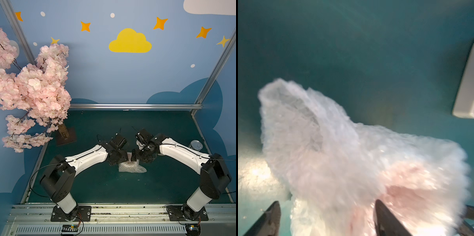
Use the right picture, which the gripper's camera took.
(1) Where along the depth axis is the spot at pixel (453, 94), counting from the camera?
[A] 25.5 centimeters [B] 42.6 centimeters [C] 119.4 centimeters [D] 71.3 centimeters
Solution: [A] 25.5 centimeters
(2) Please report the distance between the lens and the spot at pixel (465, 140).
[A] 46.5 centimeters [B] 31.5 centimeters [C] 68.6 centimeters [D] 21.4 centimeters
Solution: [B] 31.5 centimeters
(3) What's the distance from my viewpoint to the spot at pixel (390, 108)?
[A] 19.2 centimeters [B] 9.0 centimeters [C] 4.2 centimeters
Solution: [A] 19.2 centimeters
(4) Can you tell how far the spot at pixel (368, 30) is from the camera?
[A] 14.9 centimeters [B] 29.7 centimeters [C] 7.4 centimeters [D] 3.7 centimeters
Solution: [A] 14.9 centimeters
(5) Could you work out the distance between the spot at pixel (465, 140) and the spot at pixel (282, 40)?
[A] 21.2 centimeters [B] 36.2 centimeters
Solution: [B] 36.2 centimeters
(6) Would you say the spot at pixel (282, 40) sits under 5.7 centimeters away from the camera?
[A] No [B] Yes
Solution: [A] No
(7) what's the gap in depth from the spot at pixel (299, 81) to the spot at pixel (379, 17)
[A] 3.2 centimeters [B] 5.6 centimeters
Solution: [A] 3.2 centimeters
